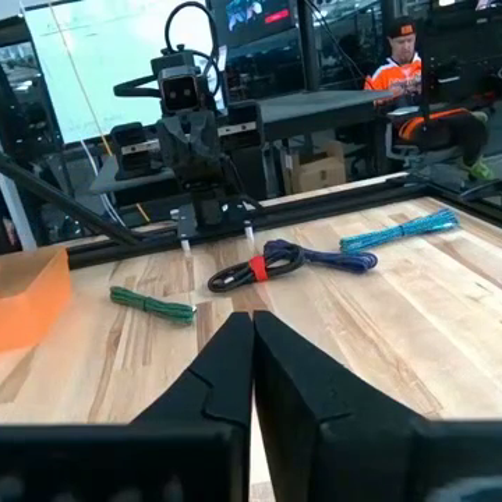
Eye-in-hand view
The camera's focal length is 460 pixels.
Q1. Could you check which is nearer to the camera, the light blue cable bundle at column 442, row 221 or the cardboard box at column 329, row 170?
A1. light blue cable bundle

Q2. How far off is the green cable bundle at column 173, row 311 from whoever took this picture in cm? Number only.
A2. 51.9

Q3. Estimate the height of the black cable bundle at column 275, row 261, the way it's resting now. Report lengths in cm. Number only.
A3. 1.8

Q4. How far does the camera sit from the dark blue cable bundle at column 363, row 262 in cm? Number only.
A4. 53.2

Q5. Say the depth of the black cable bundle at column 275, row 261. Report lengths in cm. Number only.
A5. 58.4

